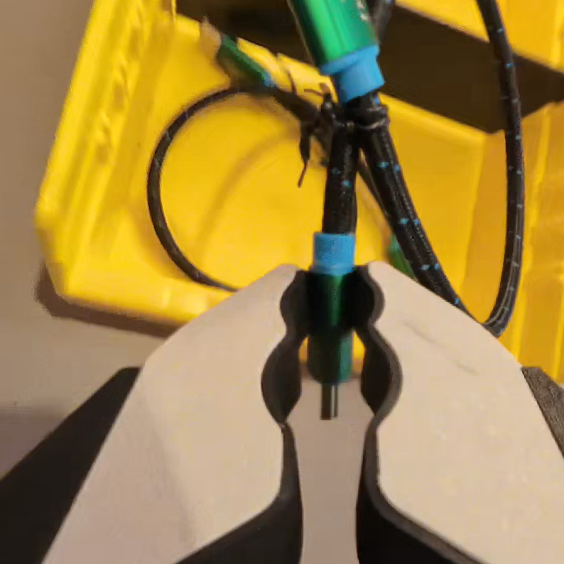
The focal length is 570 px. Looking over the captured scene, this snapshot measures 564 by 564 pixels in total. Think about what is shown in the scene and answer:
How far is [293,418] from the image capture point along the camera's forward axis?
28.4 centimetres

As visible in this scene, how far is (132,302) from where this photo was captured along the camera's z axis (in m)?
0.23

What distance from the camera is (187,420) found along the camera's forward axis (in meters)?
0.09

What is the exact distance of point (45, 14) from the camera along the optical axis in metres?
0.29

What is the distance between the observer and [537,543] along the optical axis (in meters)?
0.06

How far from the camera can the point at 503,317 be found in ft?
0.49

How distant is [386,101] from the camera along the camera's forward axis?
0.32 metres

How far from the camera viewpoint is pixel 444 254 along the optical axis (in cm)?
31.6
